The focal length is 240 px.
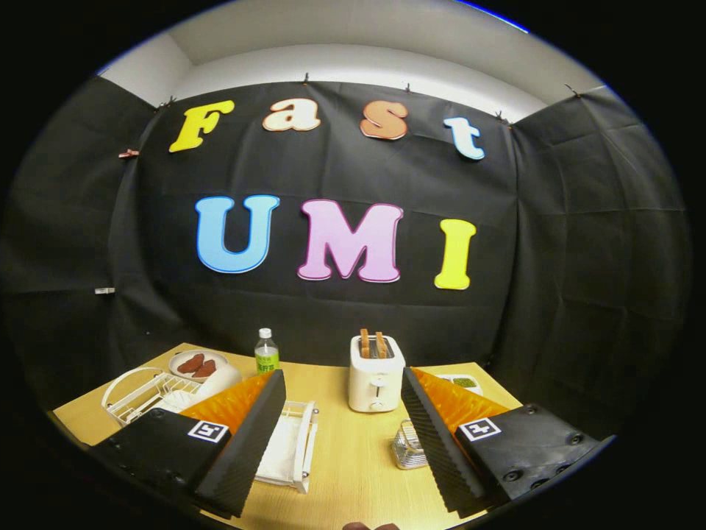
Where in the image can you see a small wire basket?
(409, 446)

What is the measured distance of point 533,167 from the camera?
82.5 centimetres

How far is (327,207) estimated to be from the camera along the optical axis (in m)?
0.793

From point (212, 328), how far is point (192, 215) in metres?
0.491

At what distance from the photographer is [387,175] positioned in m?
0.825

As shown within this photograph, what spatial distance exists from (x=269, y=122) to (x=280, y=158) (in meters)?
0.224

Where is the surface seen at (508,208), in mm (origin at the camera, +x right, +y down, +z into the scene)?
(709, -303, 909)

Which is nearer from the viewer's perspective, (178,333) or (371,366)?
(371,366)

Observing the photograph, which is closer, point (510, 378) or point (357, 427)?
point (357, 427)

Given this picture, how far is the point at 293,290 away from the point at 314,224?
26.3 cm

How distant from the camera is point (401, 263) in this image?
833mm

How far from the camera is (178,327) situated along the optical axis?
75.7 cm

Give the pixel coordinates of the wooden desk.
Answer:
(350, 472)

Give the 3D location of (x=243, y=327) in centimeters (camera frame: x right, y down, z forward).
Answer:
(-38.9, 25.1, 77.0)

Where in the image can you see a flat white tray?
(293, 446)

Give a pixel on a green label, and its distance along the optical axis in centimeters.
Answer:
(267,352), 51.6 centimeters

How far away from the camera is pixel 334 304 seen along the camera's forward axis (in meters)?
0.801

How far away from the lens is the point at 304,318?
0.790 meters

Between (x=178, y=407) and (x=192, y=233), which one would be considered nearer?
(x=178, y=407)

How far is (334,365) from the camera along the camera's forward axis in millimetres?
804

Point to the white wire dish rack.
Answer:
(140, 394)

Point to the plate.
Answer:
(216, 381)

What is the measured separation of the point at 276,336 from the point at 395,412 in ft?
1.638
